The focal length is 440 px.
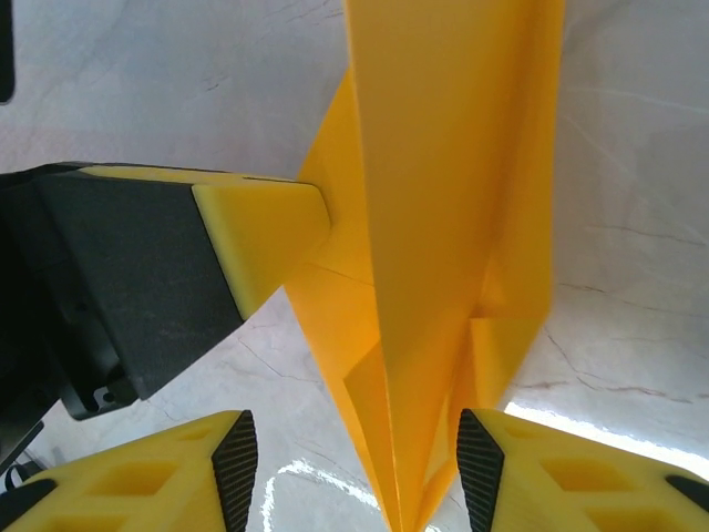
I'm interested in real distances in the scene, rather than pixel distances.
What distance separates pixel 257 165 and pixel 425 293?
10.5 centimetres

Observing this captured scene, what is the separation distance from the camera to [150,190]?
0.322ft

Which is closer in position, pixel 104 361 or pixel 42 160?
pixel 104 361

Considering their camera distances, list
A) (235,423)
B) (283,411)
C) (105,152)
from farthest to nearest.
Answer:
1. (105,152)
2. (283,411)
3. (235,423)

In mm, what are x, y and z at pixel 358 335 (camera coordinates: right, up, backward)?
(3, -25, -160)

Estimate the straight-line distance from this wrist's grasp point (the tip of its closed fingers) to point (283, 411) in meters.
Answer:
0.116

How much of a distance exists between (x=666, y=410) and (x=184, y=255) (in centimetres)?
12.5

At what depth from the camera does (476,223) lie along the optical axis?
0.115 metres

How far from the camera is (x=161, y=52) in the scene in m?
0.209

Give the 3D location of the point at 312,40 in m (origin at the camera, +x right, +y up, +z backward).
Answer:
(-0.013, 0.081, -0.155)

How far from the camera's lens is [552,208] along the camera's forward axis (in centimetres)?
11.7

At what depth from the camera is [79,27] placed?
0.830 ft

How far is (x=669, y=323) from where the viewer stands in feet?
0.345

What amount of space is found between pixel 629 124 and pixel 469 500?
9.3 cm

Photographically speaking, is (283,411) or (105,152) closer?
(283,411)

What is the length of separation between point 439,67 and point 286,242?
0.056 metres

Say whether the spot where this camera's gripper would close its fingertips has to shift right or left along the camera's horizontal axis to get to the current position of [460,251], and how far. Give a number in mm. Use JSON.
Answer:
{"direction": "right", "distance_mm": 28}

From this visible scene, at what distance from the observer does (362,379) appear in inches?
6.20

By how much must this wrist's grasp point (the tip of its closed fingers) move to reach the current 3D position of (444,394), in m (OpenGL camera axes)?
(0.027, -0.003, -0.039)

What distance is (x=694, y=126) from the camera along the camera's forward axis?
9.6 centimetres

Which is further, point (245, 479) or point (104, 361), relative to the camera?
point (104, 361)

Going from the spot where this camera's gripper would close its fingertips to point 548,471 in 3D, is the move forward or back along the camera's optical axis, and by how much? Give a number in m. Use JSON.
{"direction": "back", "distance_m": 0.025}

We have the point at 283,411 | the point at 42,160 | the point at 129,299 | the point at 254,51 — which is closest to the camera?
the point at 129,299

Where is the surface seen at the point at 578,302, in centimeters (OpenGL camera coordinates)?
(6.2, -0.9, -11.7)

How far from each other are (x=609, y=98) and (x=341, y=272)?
3.76 inches

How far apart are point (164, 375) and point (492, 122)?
0.338 ft

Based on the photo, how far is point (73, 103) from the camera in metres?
0.273
